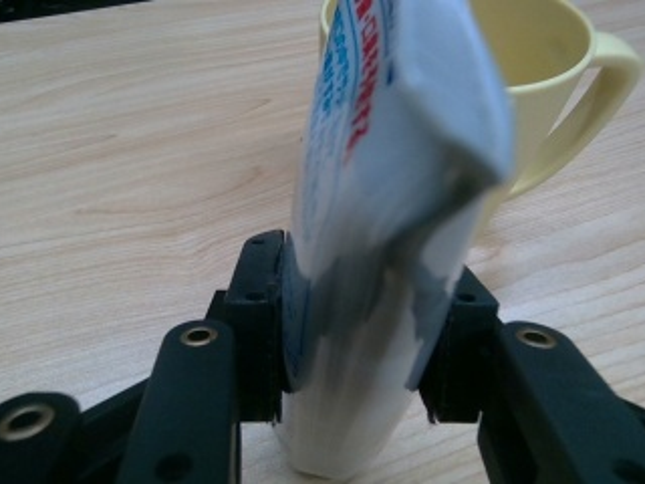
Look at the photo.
Question: Range to the surface at 79,388? Use a full sentence.
Answer: Seen from the camera, the surface at 79,388 lies at a depth of 165 mm.

Question: What's the difference between how far the surface at 212,196 is and how far the surface at 166,321 is from the camera? Use a full sentence.
Answer: Measured from the camera, the surface at 212,196 sits behind the surface at 166,321 by 45 mm.

Question: What's the depth of the surface at 547,154 in this frame? Use a full sentence.
Answer: The camera's distance to the surface at 547,154 comes out to 195 mm.

Question: Let me know the depth of the surface at 53,287. Use a full sentence.
Answer: Along the camera's viewing axis, the surface at 53,287 is 192 mm out.

Question: What depth would a depth sensor at the camera report for the surface at 279,130? Use a full sentence.
Answer: The surface at 279,130 appears at a camera distance of 266 mm.

Question: Checking: how far is the surface at 158,158 from my camera right now? Use a full sentence.
Answer: The surface at 158,158 has a depth from the camera of 246 mm.

